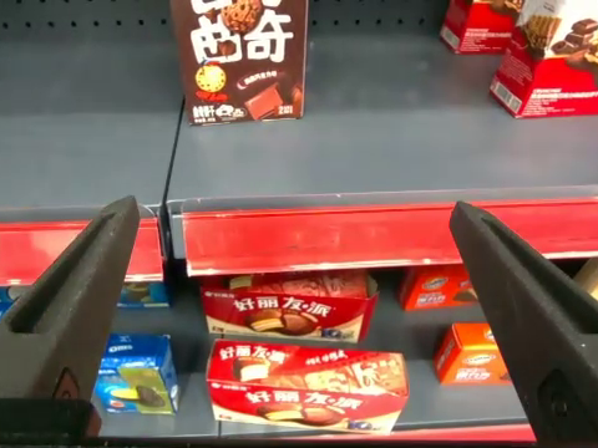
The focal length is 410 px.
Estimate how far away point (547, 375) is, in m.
0.081
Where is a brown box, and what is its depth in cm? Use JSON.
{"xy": [241, 36], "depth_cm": 29.9}
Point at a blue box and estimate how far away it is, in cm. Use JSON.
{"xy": [136, 385], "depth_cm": 51.3}
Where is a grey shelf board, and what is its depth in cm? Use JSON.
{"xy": [28, 130], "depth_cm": 32.8}
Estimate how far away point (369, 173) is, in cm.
28.7
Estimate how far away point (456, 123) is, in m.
0.335
